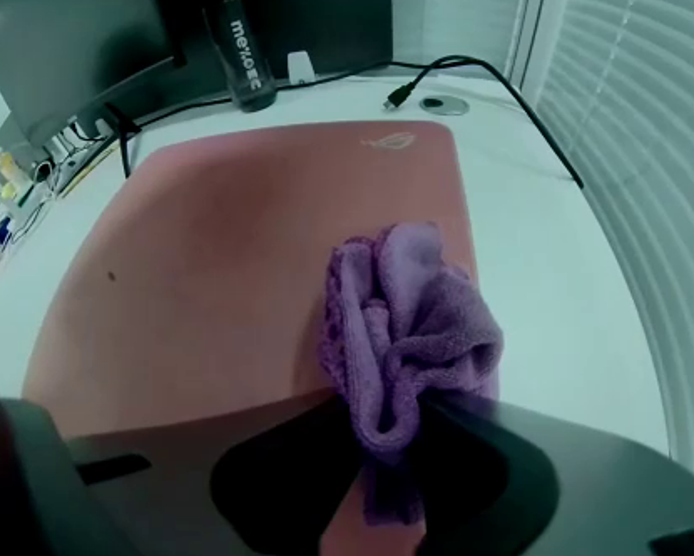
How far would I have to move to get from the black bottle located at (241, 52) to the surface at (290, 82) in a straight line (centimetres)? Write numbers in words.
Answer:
twelve centimetres
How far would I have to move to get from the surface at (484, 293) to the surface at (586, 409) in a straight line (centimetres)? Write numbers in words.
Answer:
ten centimetres
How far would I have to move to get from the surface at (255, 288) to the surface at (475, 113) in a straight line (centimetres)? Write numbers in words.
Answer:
thirty-two centimetres
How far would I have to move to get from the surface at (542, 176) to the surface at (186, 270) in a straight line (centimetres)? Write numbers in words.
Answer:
thirty-three centimetres
